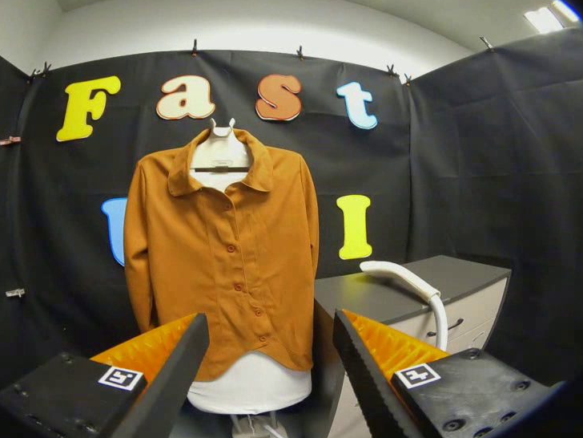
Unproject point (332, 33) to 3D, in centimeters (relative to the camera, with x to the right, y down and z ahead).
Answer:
(25.6, -116.5, 108.7)

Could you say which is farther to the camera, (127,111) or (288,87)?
(288,87)

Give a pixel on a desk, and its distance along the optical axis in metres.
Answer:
(460, 277), 0.566 metres

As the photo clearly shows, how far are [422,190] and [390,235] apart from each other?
316 millimetres

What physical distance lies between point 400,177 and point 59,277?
1.58 metres

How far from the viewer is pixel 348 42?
1.12 metres

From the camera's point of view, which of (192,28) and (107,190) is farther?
(192,28)

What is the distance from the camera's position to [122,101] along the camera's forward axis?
0.73 meters

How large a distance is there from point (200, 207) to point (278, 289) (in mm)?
257

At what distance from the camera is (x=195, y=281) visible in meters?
0.50

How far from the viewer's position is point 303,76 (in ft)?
3.35

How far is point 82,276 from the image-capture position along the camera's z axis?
27.64 inches

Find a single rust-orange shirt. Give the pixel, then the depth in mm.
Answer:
(223,251), 522 mm

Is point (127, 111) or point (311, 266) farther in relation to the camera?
point (127, 111)

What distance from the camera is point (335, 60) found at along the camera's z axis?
107.8cm

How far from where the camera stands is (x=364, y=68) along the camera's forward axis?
1.13 metres

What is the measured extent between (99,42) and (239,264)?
1280 mm

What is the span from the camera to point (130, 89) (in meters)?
0.74

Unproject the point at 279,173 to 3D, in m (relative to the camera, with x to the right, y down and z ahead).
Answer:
(-0.025, -0.115, 0.574)
